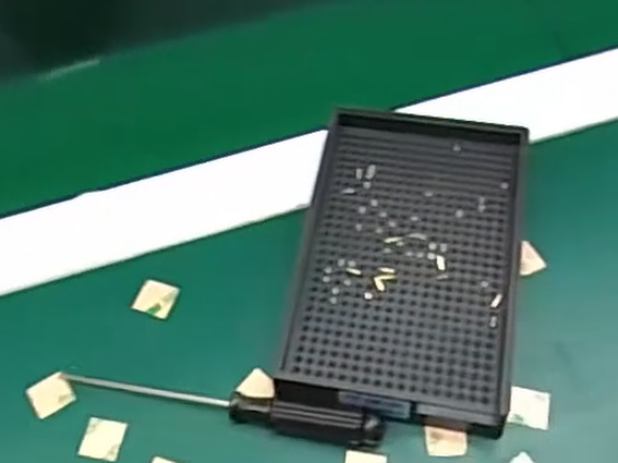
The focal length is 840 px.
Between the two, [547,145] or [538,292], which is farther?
[547,145]

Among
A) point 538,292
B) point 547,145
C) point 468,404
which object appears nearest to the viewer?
point 468,404

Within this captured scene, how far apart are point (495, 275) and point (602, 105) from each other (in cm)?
11.5

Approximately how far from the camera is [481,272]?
0.35 meters

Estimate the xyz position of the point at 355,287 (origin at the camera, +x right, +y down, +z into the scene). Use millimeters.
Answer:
(19, 23, 346)

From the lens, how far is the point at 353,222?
362 millimetres

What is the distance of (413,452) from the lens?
32.2 cm

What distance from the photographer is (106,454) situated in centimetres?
32.6

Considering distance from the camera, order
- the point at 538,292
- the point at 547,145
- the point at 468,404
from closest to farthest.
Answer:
the point at 468,404 → the point at 538,292 → the point at 547,145

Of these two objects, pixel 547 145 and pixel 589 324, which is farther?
pixel 547 145

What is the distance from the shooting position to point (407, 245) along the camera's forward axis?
0.36 meters

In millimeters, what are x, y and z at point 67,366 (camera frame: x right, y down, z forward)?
(-101, 57, 349)

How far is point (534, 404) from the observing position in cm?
32.8

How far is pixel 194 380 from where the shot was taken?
341 mm

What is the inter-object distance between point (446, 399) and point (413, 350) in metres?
0.02

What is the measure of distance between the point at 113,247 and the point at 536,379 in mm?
192

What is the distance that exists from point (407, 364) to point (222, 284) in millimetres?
89

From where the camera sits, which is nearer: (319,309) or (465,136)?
(319,309)

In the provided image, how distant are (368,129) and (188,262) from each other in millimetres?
103

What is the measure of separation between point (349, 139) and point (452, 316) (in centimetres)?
9.7

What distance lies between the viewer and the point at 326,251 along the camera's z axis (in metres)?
0.35

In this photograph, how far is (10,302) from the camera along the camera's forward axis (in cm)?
36.6

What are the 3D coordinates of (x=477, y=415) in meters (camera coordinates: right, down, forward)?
(0.063, 0.069, 0.315)
